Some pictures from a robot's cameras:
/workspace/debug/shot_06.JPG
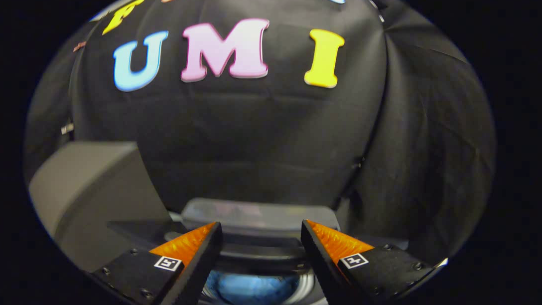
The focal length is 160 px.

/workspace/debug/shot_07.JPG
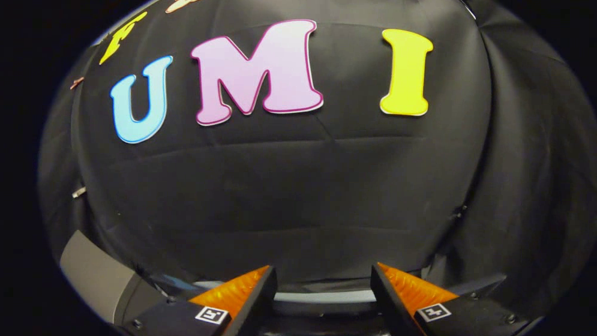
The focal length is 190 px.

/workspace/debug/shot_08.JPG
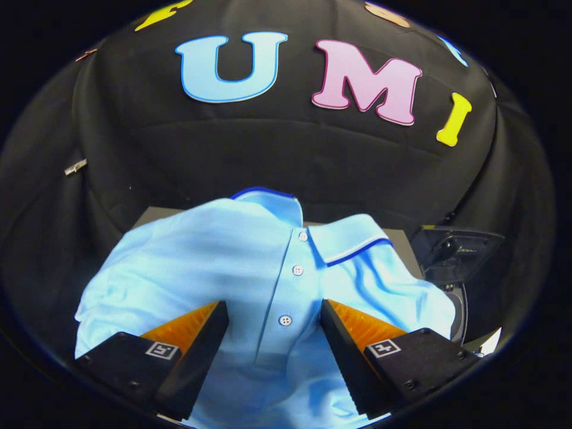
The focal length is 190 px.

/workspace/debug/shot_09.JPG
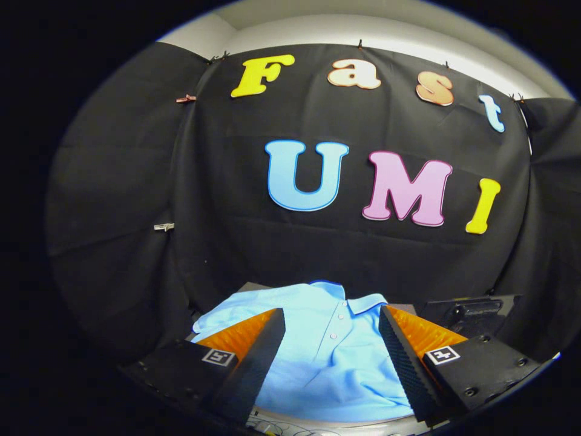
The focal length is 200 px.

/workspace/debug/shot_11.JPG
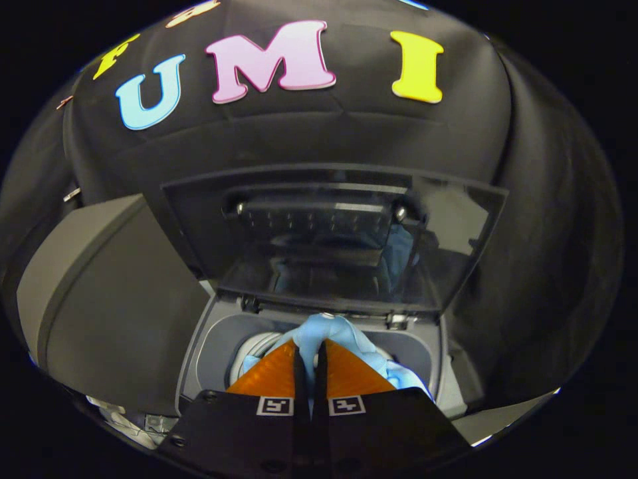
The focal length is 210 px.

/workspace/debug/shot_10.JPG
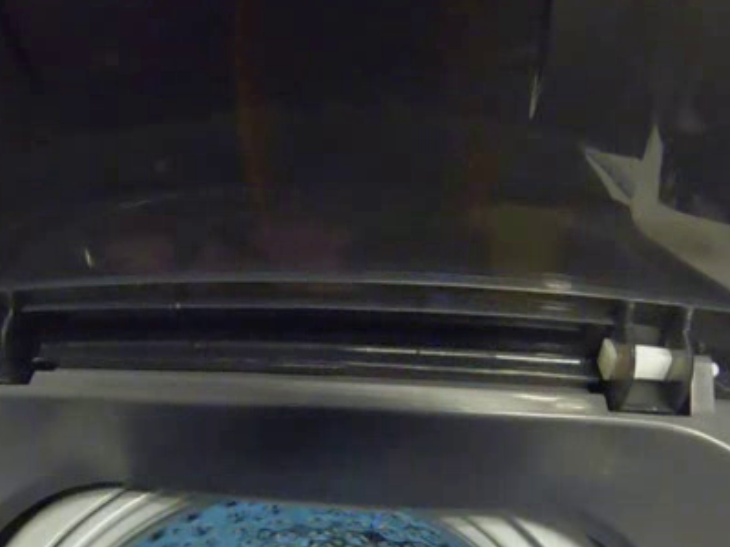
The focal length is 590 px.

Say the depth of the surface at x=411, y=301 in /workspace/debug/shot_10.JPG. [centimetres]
19.9 cm
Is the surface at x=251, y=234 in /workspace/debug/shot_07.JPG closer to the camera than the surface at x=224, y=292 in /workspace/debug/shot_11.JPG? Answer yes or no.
no
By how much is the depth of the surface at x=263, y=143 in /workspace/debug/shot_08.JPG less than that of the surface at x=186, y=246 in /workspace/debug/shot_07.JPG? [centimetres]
11.7 cm
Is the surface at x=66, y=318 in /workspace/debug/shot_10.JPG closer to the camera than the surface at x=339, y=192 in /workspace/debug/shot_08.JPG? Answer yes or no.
yes
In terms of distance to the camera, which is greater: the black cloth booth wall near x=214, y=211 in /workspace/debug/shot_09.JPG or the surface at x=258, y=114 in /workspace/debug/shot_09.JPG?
the black cloth booth wall near x=214, y=211 in /workspace/debug/shot_09.JPG
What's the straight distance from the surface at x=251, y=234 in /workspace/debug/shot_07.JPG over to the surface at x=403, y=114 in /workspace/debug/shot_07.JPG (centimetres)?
67.3 cm
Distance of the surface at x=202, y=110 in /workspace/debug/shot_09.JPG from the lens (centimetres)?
77.6 cm
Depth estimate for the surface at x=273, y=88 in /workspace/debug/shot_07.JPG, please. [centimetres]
46.0 cm
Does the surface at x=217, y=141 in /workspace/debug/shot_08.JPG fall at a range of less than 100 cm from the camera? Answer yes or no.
yes
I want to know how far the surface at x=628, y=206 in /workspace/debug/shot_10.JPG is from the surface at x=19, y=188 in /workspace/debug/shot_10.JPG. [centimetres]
19.7 cm
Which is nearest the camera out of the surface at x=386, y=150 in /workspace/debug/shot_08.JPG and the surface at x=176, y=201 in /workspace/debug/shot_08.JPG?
the surface at x=386, y=150 in /workspace/debug/shot_08.JPG
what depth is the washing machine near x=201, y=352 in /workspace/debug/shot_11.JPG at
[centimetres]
24.8 cm
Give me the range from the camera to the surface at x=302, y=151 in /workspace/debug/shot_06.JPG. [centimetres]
58.4 cm
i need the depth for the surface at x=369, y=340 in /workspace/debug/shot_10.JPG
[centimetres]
20.8 cm
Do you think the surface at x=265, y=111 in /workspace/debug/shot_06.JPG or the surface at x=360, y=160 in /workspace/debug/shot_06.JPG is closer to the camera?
the surface at x=265, y=111 in /workspace/debug/shot_06.JPG
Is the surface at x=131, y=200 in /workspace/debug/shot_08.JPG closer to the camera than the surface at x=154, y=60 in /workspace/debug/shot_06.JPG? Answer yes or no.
no
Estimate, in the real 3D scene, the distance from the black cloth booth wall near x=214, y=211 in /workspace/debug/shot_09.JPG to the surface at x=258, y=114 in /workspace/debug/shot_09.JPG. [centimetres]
53.7 cm
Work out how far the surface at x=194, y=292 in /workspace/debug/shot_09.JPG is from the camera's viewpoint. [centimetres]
92.1 cm
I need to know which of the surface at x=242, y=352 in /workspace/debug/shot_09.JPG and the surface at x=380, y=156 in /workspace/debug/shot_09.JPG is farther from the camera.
the surface at x=380, y=156 in /workspace/debug/shot_09.JPG
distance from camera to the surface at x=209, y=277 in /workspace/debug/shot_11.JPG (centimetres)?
30.5 cm
